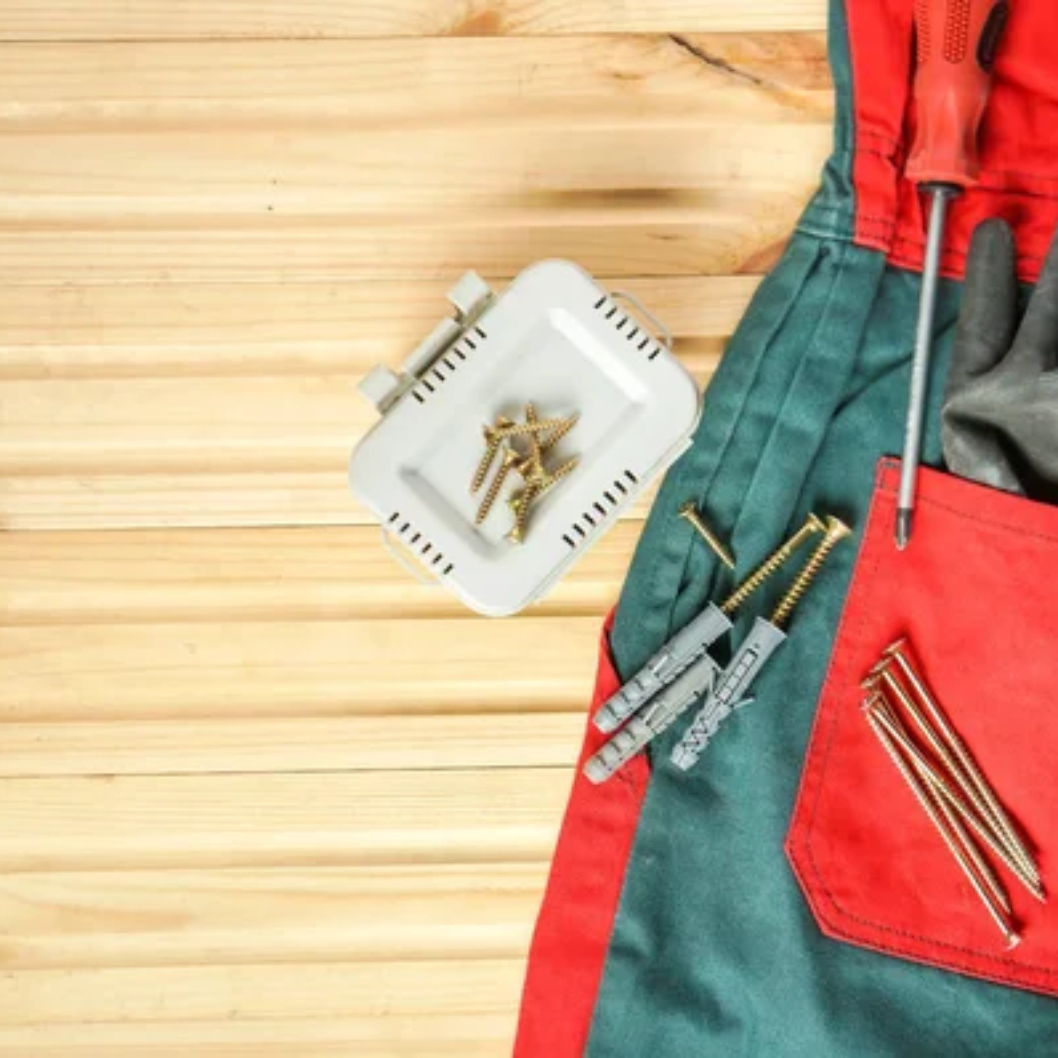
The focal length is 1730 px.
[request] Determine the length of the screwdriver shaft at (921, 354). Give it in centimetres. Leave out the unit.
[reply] 14.2
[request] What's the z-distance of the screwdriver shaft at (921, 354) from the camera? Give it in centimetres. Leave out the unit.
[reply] 67.1
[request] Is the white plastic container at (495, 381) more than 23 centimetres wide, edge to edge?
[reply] Nope.
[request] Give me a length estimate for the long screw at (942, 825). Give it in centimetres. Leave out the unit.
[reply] 11.0
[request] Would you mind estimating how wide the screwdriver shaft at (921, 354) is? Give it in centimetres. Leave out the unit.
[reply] 0.5
